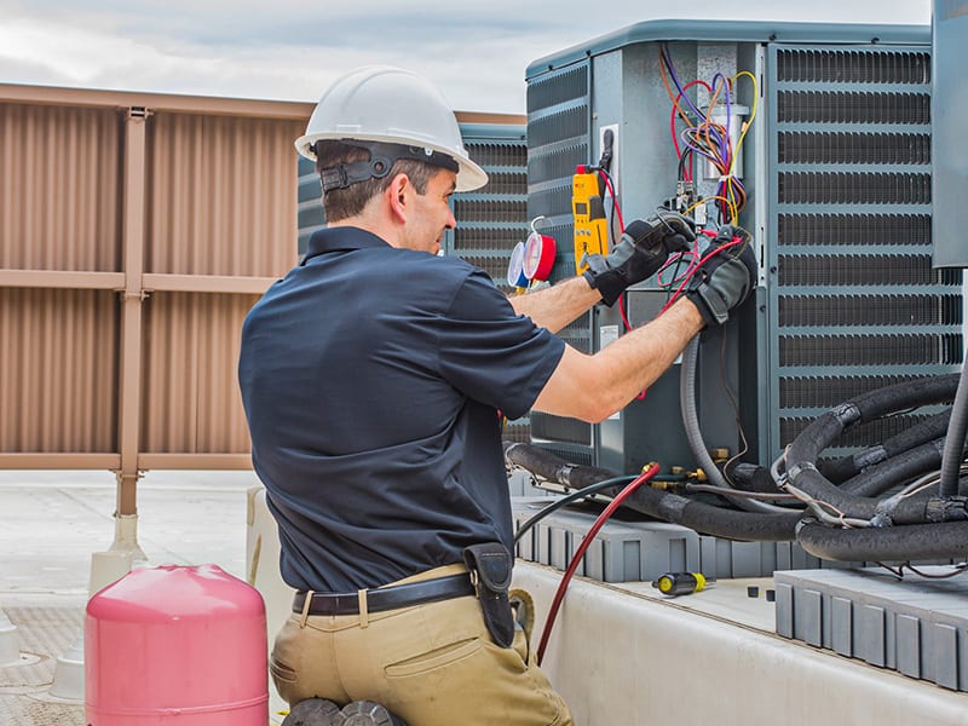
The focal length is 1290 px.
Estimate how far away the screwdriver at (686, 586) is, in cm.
291.8
